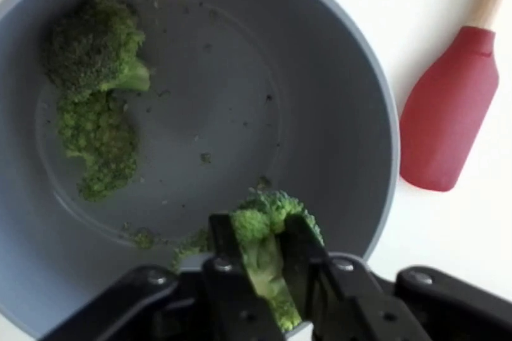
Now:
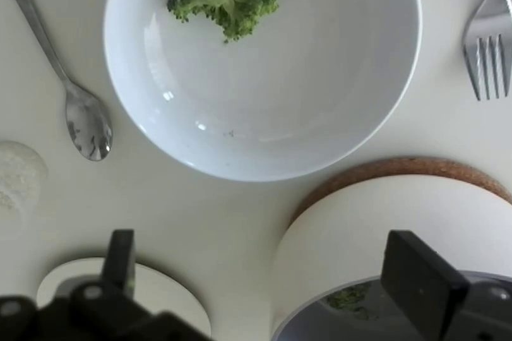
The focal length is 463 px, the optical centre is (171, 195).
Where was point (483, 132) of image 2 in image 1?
out of view
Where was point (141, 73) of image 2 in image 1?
out of view
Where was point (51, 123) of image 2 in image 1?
out of view
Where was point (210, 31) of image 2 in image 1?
out of view
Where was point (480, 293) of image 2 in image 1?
on the gripper
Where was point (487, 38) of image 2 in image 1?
out of view
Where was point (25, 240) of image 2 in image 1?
out of view
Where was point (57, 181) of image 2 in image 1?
out of view
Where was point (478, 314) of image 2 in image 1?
on the gripper
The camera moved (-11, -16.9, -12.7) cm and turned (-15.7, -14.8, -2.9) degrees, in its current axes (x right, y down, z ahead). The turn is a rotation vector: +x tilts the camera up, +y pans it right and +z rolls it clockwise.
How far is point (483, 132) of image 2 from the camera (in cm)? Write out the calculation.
Same point in image 1: out of view, so can't triangulate
Estimated depth ≈ 32.9 cm
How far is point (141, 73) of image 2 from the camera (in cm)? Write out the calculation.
Same point in image 1: out of view, so can't triangulate
Estimated depth ≈ 32.0 cm
